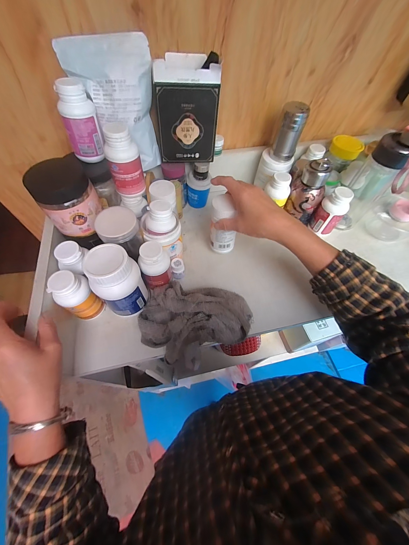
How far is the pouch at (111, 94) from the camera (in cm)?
37.7
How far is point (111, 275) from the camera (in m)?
0.323
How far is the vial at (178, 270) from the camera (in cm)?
43.1
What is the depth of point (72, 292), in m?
0.335
